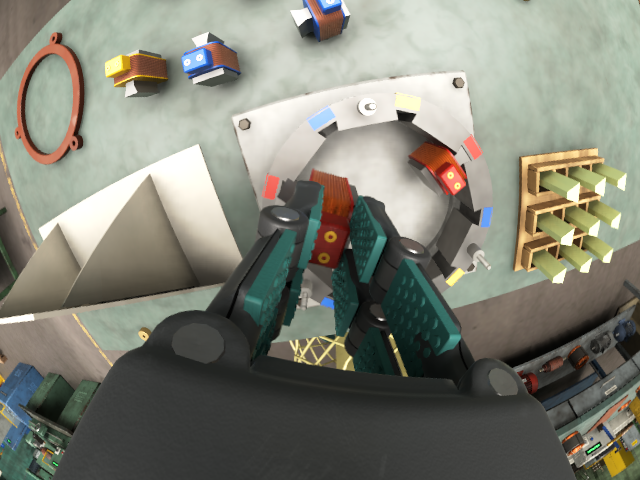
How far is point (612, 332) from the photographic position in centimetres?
138.5

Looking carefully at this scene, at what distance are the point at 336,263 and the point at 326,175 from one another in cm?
7.5

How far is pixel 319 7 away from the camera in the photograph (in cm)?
17.8

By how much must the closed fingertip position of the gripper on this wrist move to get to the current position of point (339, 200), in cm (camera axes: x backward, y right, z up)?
(-1.9, 0.6, 2.6)

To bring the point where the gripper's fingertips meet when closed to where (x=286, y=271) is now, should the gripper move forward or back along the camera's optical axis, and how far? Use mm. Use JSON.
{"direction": "back", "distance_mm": 54}

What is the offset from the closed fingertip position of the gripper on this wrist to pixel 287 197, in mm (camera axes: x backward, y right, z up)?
(-33, -23, 30)

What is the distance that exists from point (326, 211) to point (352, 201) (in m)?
0.016

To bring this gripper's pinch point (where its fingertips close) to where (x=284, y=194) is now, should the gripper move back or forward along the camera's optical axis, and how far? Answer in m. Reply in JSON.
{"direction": "forward", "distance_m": 0.034}

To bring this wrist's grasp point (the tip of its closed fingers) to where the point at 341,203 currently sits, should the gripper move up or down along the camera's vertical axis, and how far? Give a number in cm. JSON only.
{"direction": "up", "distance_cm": 2.4}

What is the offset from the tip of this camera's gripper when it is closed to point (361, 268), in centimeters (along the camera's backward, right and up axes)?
(2.5, 1.2, -0.6)

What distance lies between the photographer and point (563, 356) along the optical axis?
144.4 cm

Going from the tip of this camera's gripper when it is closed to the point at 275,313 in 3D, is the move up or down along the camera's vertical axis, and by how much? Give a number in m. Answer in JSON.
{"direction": "down", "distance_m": 0.020}

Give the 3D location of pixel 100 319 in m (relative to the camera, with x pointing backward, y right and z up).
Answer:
(-0.443, -0.458, -0.166)

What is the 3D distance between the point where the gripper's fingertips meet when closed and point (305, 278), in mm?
168

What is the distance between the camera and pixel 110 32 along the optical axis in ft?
0.736

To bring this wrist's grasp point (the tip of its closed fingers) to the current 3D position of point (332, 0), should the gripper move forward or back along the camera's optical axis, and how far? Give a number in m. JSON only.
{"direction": "forward", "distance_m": 0.036}

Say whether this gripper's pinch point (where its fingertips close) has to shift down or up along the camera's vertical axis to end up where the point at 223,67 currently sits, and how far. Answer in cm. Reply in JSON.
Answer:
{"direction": "up", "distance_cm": 16.3}

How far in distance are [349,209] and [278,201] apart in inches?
1.55

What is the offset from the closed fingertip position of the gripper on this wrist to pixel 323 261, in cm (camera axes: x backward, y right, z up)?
(-0.9, -0.2, -0.5)

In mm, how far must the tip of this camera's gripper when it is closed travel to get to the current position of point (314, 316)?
302
